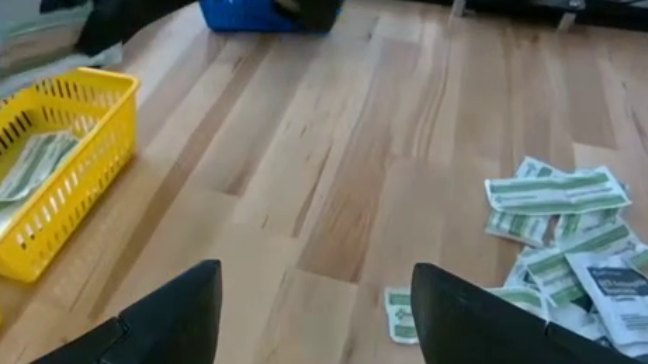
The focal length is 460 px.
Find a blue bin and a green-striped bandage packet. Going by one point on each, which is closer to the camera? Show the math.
Blue bin: pixel (241, 10), depth: about 44.4 cm
Green-striped bandage packet: pixel (584, 191), depth: about 31.1 cm
Compare the depths: 31.1 < 44.4
Closer: green-striped bandage packet
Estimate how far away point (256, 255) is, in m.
0.284
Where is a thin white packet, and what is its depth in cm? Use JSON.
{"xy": [643, 314], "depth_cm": 24.5}
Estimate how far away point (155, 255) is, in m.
0.284
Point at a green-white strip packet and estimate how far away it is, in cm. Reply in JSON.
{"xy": [522, 228], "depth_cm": 29.2}
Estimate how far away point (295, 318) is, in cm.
25.5
